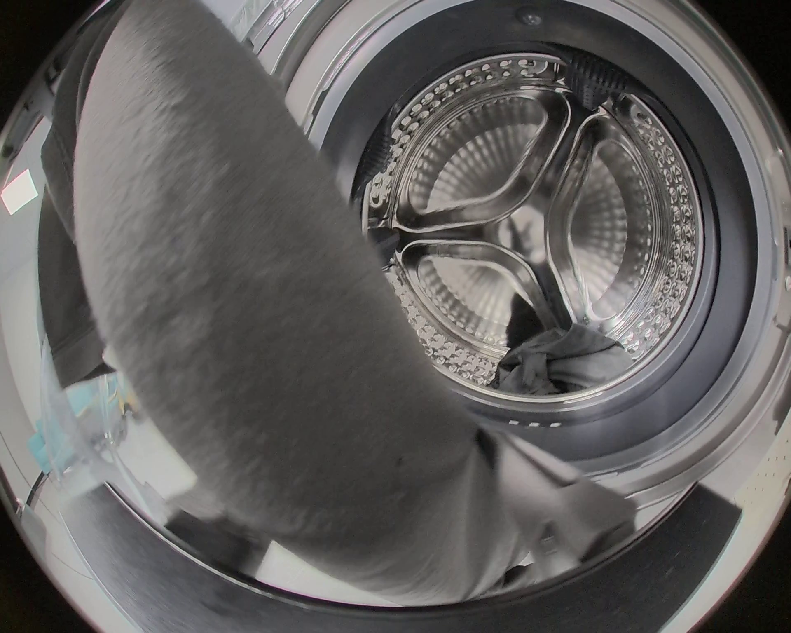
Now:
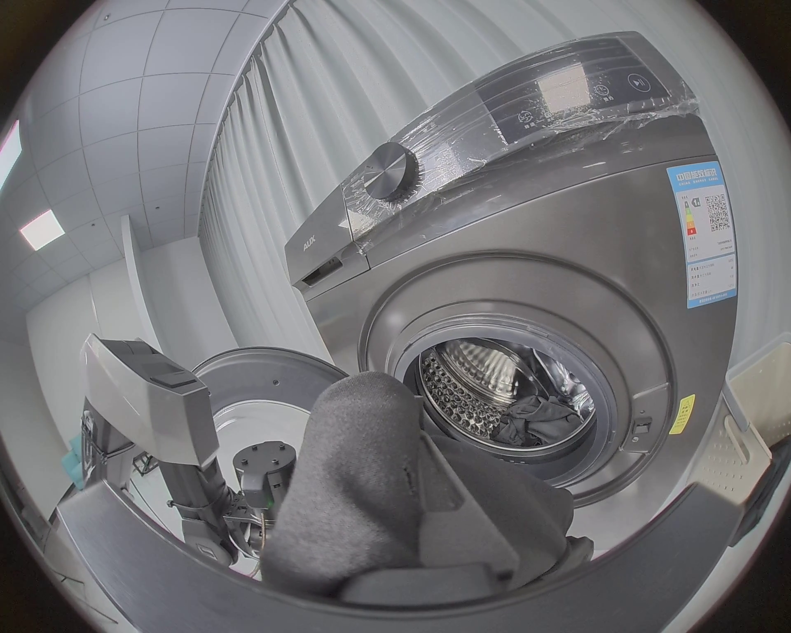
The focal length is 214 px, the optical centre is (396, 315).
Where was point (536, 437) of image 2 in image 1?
[566, 385]
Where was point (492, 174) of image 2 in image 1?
out of view
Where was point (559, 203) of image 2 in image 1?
out of view
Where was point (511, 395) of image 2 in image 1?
[508, 338]
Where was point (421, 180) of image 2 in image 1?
out of view
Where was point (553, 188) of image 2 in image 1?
out of view
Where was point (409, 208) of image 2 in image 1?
out of view
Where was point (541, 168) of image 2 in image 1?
out of view
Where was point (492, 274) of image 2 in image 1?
out of view
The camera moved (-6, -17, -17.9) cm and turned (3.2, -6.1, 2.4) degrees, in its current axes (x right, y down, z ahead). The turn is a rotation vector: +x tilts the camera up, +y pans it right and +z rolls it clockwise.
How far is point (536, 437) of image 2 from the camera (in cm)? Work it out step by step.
In image 1: (566, 385)
Lens distortion: too large to triangulate
Depth ≈ 36.7 cm
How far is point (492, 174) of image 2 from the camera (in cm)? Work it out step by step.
In image 1: out of view, so can't triangulate
Depth ≈ 14.4 cm
